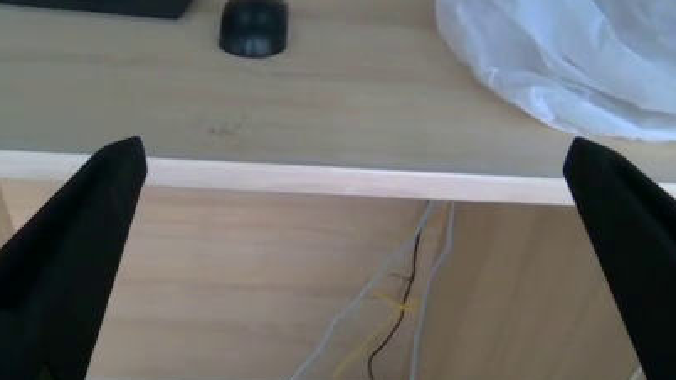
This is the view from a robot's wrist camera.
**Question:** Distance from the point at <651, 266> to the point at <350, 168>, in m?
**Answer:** Approximately 0.211 m.

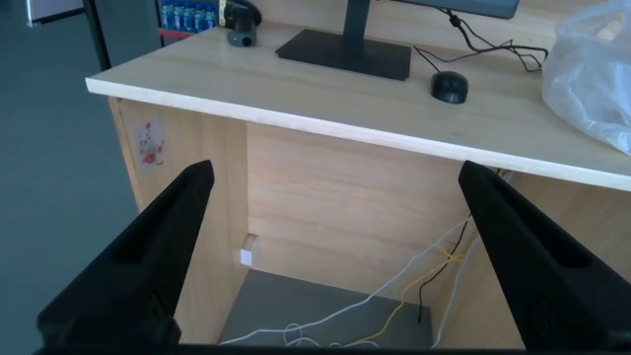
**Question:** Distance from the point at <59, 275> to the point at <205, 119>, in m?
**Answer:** Approximately 1.048 m.

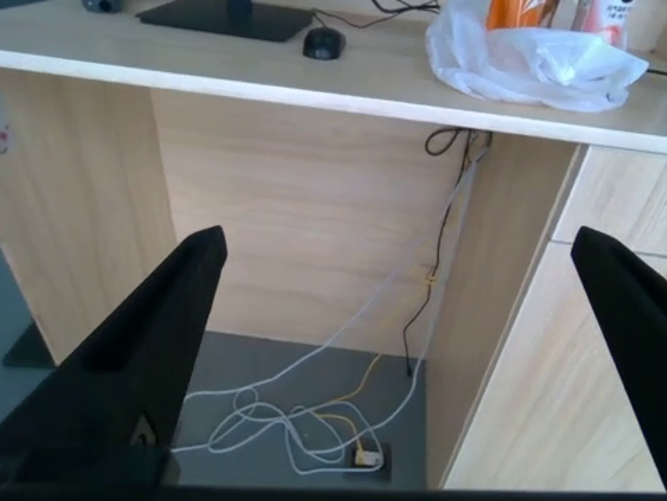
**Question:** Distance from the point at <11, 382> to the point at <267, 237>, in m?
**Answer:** Approximately 0.788 m.

